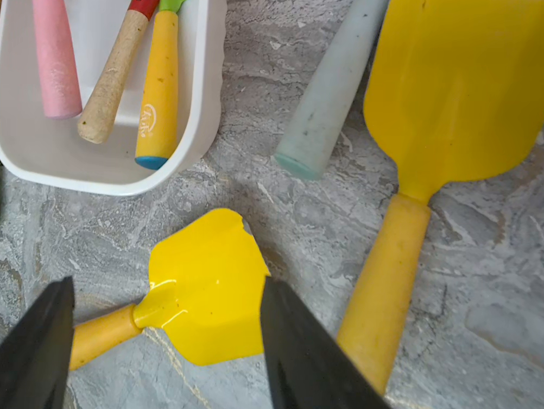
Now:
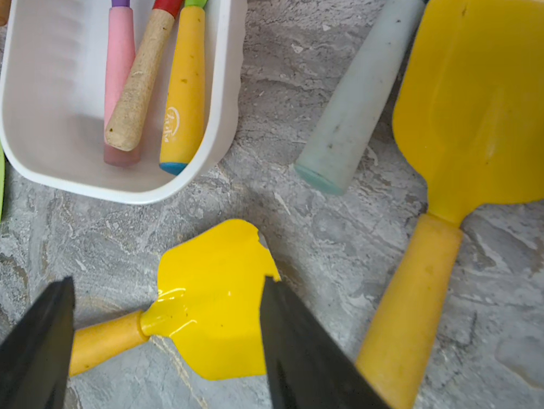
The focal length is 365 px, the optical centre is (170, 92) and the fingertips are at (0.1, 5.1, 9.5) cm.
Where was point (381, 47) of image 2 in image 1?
[350, 40]
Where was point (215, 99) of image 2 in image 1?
[195, 95]
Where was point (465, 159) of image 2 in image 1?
[431, 141]
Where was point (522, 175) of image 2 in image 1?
[481, 153]
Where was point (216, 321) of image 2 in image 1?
[206, 309]
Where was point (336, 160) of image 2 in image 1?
[311, 146]
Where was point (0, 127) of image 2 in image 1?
out of view
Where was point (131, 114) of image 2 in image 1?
[104, 109]
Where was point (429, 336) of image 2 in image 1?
[403, 307]
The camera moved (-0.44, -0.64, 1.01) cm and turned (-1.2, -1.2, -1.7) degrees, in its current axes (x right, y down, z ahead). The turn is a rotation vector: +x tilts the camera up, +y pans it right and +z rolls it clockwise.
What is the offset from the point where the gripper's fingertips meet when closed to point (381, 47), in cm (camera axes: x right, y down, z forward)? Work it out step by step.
Same point in image 1: (350, 40)
Lens distortion: small
With the camera's turn undone = (350, 40) rotated by (1.2, 1.2, 1.7) degrees = (362, 37)
Parallax in x = 362 - 381 = -19 px
Pixels from centre = 362 - 170 = 192 px
Depth = (focal length * move right - pixels from centre * move ahead) / parallax = (365 * (-0.44) - 192 * 1.01) / (-19) = (-160.6 - 193.92) / (-19) = -354.52 / (-19) = 18.7 cm
Right of the camera ~ 10.9 cm
Down from the camera ~ -2.1 cm
From the fingertips = (right, down, depth) - fingertips = (10.9, -2.1, 18.7) - (0.1, 5.1, 9.5) = (10.8, -7.2, 9.2) cm
Between the fingers? no
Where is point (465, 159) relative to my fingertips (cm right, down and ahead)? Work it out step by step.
Same point in image 1: (431, 141)
Lens distortion: small
With the camera's turn undone = (431, 141) rotated by (1.2, 1.2, 1.7) degrees = (440, 142)
Parallax in x = 440 - 465 = -25 px
Pixels from centre = 440 - 170 = 270 px
Depth = (focal length * move right - pixels from centre * move ahead) / parallax = (365 * (-0.44) - 270 * 1.01) / (-25) = (-160.6 - 272.7) / (-25) = -433.3 / (-25) = 17.3 cm
Right of the camera ~ 14.1 cm
Down from the camera ~ 3.0 cm
From the fingertips = (right, down, depth) - fingertips = (14.1, 3.0, 17.3) - (0.1, 5.1, 9.5) = (14.0, -2.1, 7.8) cm
Between the fingers? no
